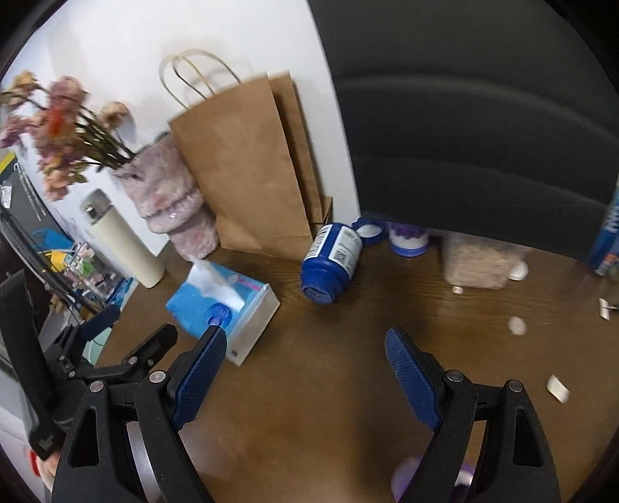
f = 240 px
What's the depth of point (369, 170) in this frame?
A: 10.5 cm
B: 17.6 cm
B

Which of these two is further from the camera: point (336, 366), point (121, 232)?
A: point (121, 232)
B: point (336, 366)
A

Which of these two is further from the camera: point (171, 295), point (320, 326)?
A: point (171, 295)
B: point (320, 326)
A

How far is point (422, 188) from where the picture was taken?
A: 16.3 cm
B: 8.6 cm
C: 4.5 cm
D: 2.4 cm
A

Judging from the image, how far is point (369, 170) from point (336, 366)?
A: 34.6 cm
B: 20.6 cm
B

distance camera point (228, 360)
A: 69.5 cm
B: 28.6 cm
C: 44.6 cm
B

How far off is point (422, 188) from point (121, 232)?
A: 47.0 cm
B: 99.9 cm
C: 212.3 cm
D: 451.5 cm
A

Estimate the distance that separates point (171, 295) and point (228, 360).
A: 40.8 cm
B: 82.7 cm
C: 20.1 cm
D: 167.7 cm
C

